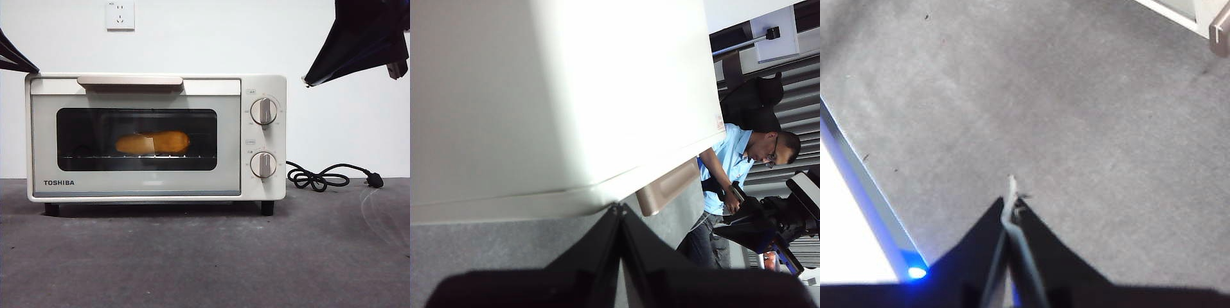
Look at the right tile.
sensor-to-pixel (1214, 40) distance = 8 inches
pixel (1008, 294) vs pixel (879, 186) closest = pixel (1008, 294)
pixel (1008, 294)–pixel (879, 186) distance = 7 inches
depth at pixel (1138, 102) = 12 inches
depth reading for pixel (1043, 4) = 14 inches
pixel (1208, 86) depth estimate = 11 inches
